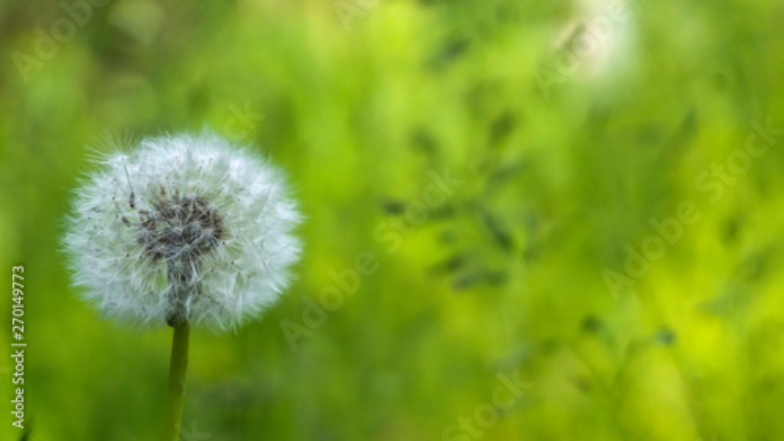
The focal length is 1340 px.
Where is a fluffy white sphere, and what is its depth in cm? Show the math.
Pixel: (184, 234)
Edges: (65, 237), (290, 231)
Span in the image = √((290 - 65)² + (237 - 231)²) = 225 px
Physical span ≈ 4.5 cm
Distance from the camera = focal length × physical span / span in the image = 1340 × 4.5 / 225 = 26.8 cm
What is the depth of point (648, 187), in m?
0.350
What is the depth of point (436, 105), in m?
0.356
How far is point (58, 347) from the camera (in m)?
0.323
